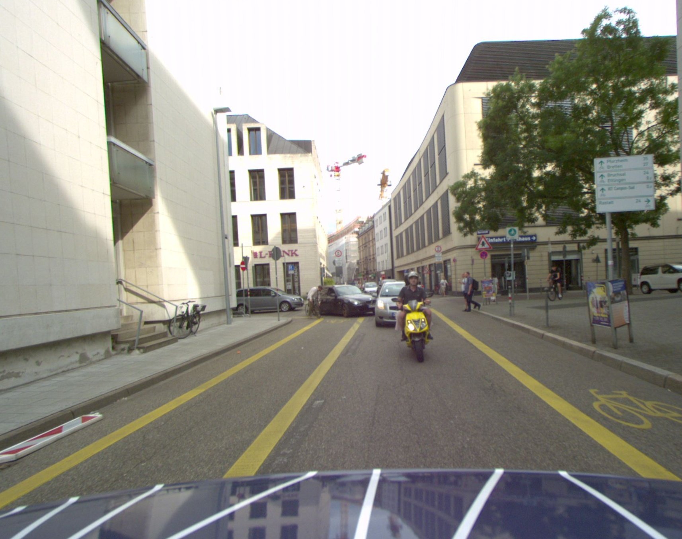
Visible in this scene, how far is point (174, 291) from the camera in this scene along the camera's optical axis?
448 inches

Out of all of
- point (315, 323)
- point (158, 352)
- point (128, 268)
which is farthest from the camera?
point (315, 323)

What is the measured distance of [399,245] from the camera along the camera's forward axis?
213 ft

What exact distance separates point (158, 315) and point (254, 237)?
20836 millimetres

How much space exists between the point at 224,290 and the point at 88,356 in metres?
7.29

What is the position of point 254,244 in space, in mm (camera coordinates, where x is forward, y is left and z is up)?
(30908, 6941, 1954)

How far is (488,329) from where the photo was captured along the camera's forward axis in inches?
434

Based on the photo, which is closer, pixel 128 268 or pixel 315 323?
pixel 128 268

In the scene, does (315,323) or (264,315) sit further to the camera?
(264,315)

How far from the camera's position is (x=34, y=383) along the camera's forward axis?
6.80m

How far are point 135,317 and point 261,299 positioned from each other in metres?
13.8

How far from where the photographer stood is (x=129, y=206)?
428 inches

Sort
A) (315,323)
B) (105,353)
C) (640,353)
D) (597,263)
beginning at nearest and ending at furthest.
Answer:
(640,353) < (105,353) < (315,323) < (597,263)

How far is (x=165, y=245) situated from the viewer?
439 inches

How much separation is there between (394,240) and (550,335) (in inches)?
2369

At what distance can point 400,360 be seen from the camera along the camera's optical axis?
24.4 ft

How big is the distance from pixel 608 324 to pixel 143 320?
11.4 metres

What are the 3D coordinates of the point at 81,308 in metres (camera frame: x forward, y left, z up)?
(7.85, 5.15, -0.81)

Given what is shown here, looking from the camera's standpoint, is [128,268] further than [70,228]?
Yes

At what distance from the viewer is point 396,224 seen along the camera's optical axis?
6659cm

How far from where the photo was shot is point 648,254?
28532 millimetres

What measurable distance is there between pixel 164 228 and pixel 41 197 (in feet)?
13.2

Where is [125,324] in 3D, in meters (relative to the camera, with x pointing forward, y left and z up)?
(10.40, 5.73, -1.52)
